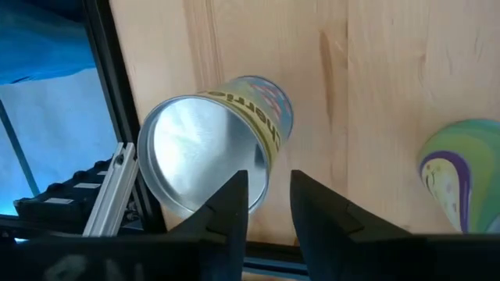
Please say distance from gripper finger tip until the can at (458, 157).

4.5 in

